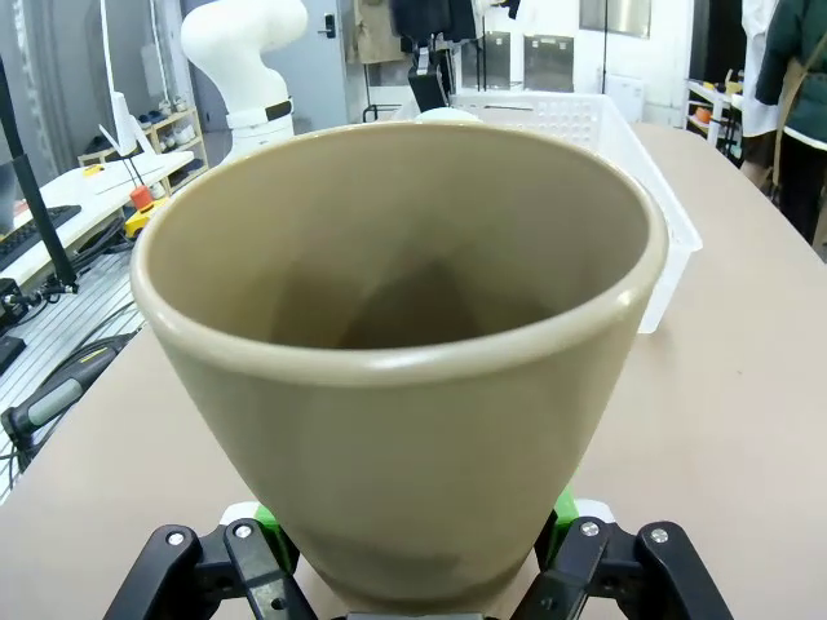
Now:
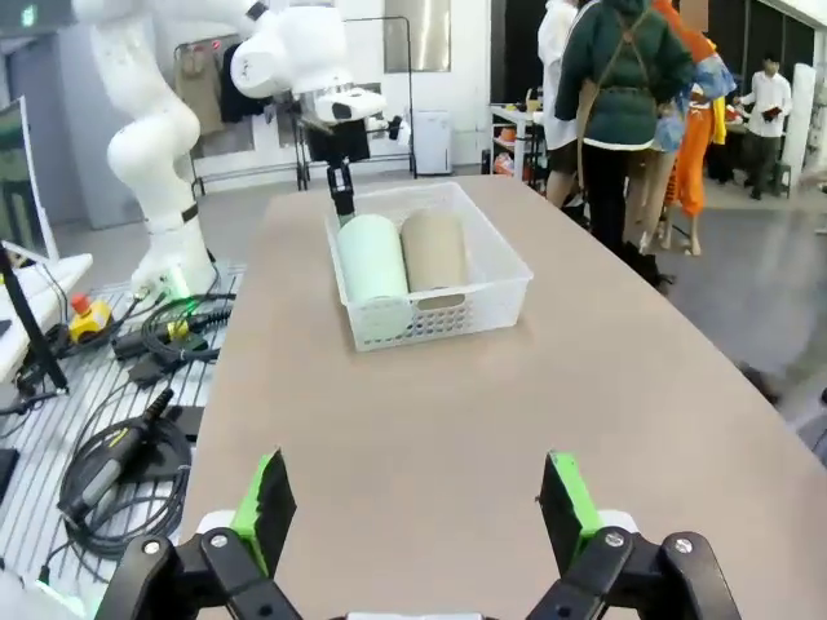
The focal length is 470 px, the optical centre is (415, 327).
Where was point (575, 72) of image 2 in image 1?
[781, 49]
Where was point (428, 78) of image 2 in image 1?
[625, 41]
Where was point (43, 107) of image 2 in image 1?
hidden
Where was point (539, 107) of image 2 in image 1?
[739, 90]
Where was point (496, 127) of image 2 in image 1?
[692, 104]
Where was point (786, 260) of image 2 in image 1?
out of view
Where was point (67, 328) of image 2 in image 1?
[125, 222]
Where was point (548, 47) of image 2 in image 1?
[753, 17]
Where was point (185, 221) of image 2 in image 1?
[270, 119]
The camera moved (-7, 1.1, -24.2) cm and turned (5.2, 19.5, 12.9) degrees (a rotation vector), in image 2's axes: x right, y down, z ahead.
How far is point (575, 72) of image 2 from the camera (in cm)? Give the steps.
Same point in image 1: (781, 49)
Lens distortion: too large to triangulate
Depth ≈ 170.3 cm
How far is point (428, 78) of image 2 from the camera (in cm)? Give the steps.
Same point in image 1: (625, 41)
Lens distortion: too large to triangulate
Depth ≈ 368.9 cm
